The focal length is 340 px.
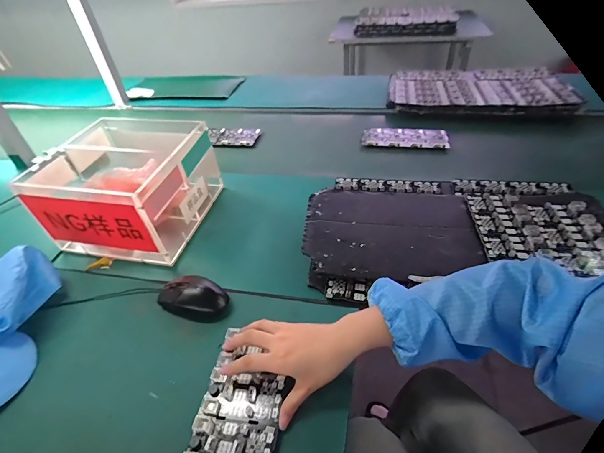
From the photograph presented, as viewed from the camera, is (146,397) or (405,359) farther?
(146,397)

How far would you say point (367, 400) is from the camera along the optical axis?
1.111 m

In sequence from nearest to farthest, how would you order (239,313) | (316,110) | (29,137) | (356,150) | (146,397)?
(146,397) < (239,313) < (356,150) < (316,110) < (29,137)

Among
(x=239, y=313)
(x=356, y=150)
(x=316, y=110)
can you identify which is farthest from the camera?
(x=316, y=110)

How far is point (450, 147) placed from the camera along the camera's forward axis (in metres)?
0.851

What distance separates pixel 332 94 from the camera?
3.692 feet

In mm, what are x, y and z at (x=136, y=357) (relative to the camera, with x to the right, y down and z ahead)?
(-235, 186, 477)

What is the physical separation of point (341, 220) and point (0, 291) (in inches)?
20.93

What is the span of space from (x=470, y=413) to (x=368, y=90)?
2.941 feet

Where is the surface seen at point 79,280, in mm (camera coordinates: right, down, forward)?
(-382, 93, 578)

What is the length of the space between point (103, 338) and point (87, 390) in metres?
0.078

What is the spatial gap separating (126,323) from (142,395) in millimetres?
125

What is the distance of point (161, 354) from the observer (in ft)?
1.574

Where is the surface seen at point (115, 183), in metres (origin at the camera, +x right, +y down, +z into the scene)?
(-0.383, -0.089, 0.691)

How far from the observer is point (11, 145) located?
0.871 metres

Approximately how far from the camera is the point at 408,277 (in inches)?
20.98

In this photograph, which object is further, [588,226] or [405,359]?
[588,226]

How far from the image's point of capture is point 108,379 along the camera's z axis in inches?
17.83

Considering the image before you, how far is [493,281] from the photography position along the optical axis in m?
0.354

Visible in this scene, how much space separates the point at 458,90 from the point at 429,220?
0.615 meters

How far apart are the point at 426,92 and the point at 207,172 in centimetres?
73.0

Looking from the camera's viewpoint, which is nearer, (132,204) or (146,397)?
(146,397)

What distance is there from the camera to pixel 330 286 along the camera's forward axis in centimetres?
55.7
